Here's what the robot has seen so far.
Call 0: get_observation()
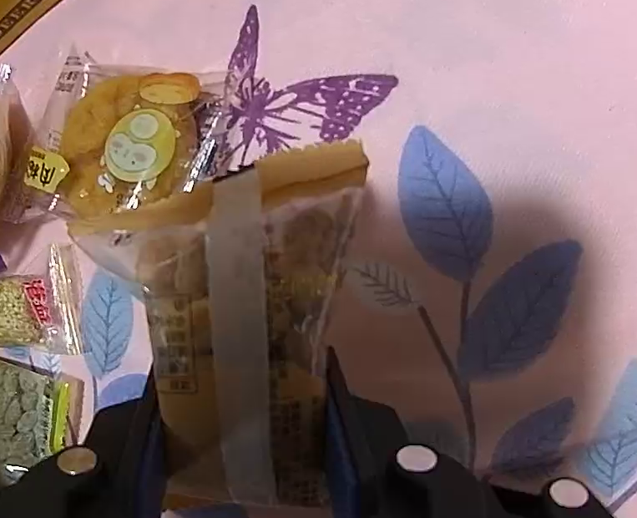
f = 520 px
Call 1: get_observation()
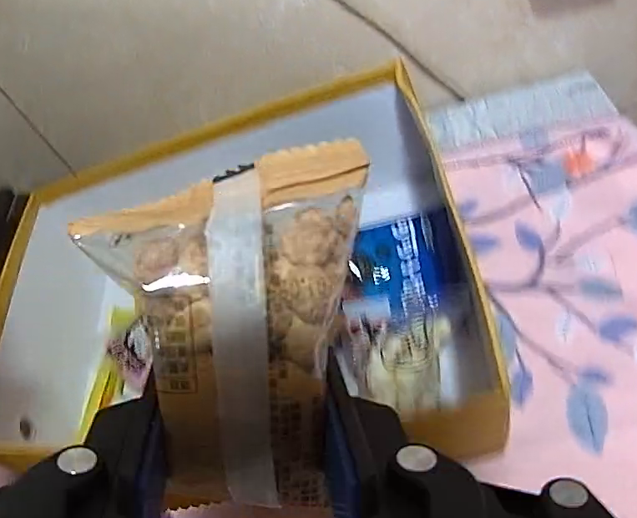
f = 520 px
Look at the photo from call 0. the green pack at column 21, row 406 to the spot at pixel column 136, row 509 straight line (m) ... 0.15
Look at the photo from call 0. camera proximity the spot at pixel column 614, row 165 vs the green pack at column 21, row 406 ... spot at pixel column 614, row 165
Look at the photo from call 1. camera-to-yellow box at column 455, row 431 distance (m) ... 0.21
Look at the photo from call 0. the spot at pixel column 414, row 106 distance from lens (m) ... 0.15
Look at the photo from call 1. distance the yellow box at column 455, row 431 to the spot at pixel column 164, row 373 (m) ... 0.16
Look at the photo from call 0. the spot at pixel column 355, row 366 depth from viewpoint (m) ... 0.15
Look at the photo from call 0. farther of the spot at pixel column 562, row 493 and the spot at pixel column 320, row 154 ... spot at pixel column 320, row 154
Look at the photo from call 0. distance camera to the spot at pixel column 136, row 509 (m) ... 0.07
